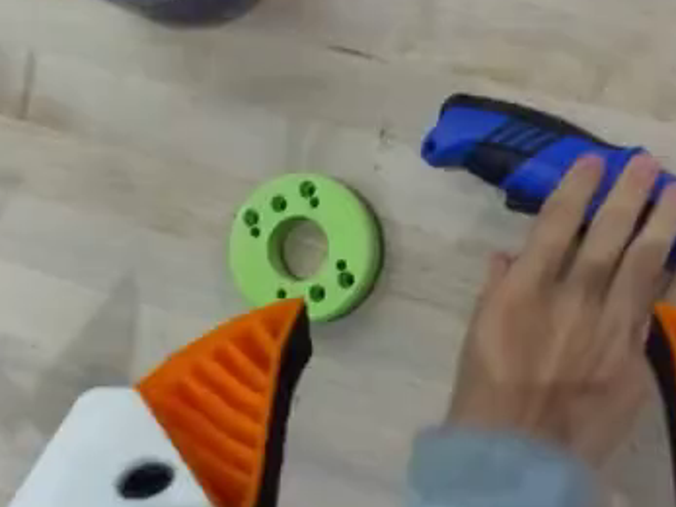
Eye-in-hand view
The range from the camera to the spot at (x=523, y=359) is 0.320 m.
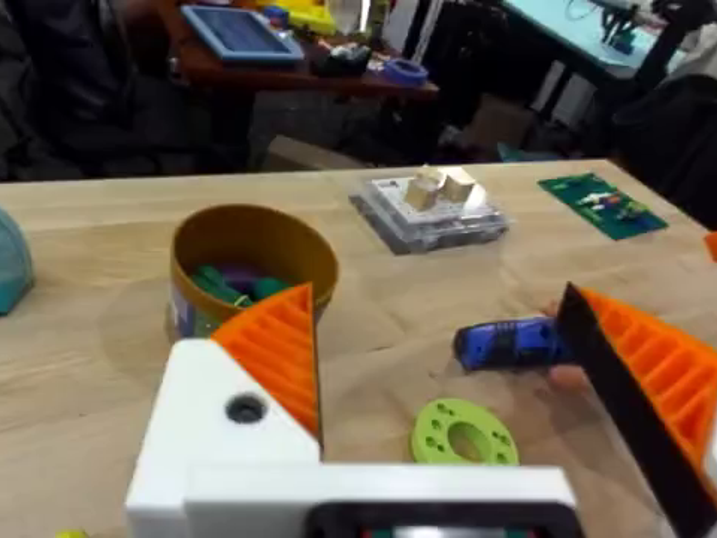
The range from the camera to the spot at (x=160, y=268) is 0.516 m.
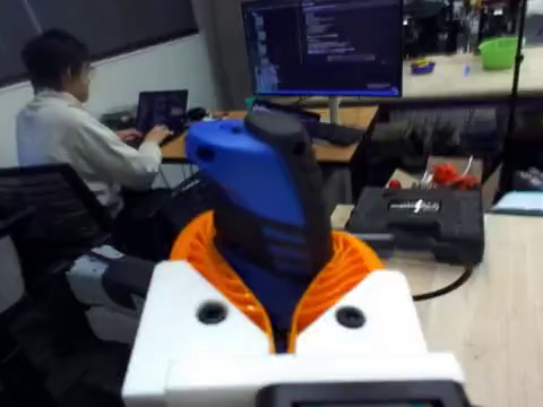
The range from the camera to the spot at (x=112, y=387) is 1.634 m.
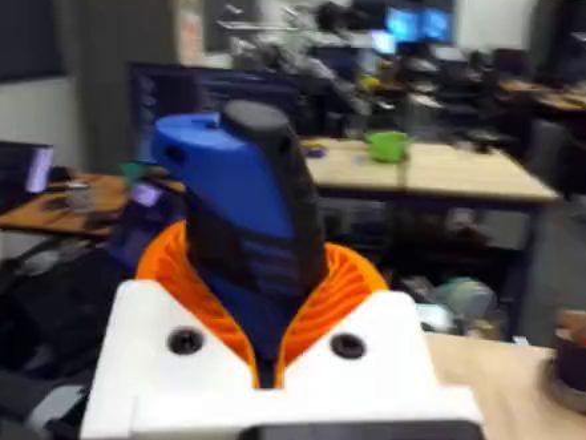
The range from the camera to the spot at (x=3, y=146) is 1.807 m.
